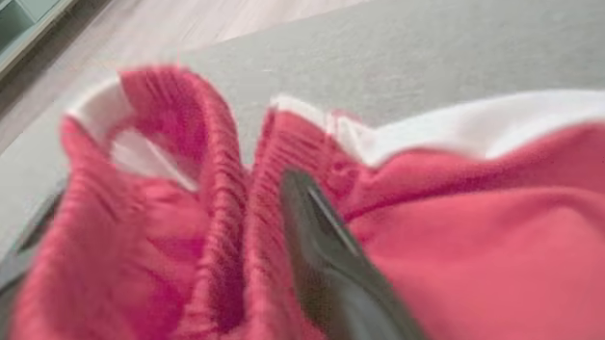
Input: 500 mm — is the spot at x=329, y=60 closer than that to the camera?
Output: yes
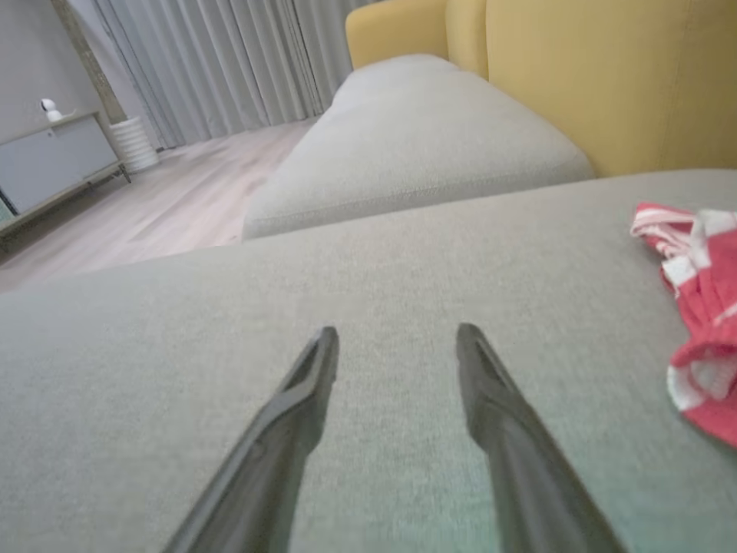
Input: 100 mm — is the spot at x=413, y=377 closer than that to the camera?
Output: no
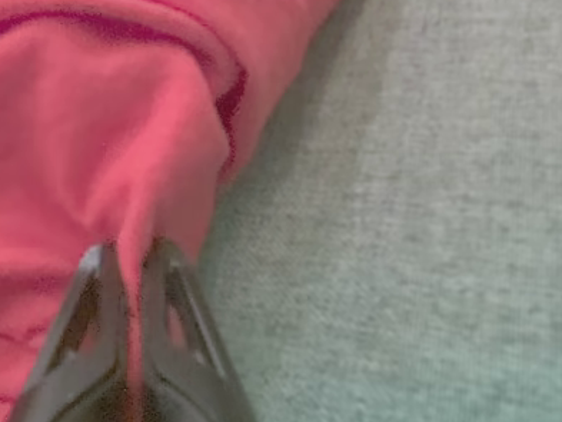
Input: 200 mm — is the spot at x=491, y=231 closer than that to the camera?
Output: yes
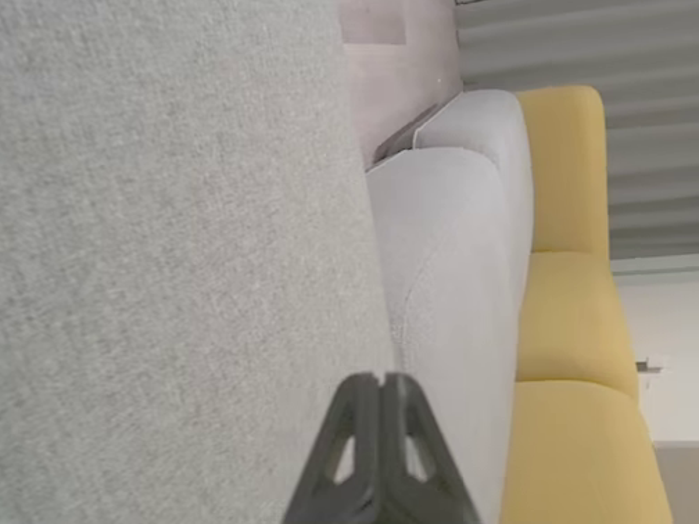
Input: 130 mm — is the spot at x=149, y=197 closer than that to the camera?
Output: no
